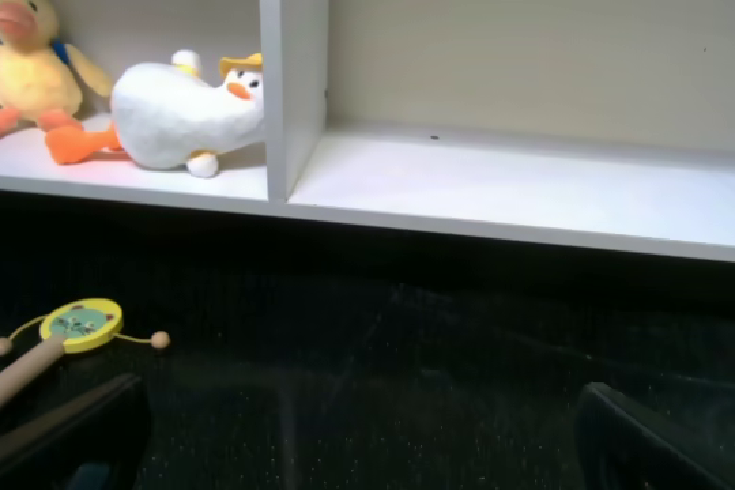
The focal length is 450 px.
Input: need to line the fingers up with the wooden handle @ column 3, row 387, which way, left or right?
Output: Left.
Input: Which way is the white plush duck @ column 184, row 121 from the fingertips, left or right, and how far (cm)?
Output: Left: 13.4 cm.
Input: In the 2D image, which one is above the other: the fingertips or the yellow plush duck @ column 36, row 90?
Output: The yellow plush duck @ column 36, row 90.
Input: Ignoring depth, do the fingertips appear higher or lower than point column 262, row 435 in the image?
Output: Higher.
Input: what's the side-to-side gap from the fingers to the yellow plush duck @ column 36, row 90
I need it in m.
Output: Left: 0.288 m.
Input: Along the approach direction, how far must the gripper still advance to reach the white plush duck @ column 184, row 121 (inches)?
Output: 9.9 in.
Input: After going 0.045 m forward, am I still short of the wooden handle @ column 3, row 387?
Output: Yes.
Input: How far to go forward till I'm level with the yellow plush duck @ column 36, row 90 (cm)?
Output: 32.2 cm.
